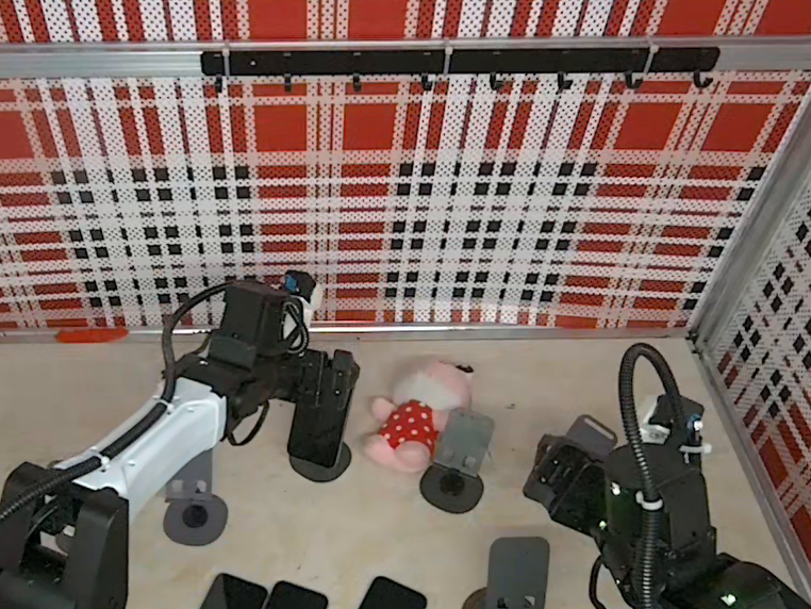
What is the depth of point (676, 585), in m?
0.570
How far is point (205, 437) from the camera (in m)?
0.696
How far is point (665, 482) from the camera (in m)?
0.550
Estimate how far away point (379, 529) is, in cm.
103.1
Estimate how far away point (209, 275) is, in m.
1.215
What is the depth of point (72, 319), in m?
1.274
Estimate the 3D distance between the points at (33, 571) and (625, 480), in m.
0.436
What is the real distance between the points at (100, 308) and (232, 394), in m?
0.621
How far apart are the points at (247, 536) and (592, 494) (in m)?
0.471
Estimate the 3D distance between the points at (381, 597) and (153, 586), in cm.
28.2
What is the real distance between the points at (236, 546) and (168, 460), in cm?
37.6
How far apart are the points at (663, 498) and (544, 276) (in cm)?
73.7
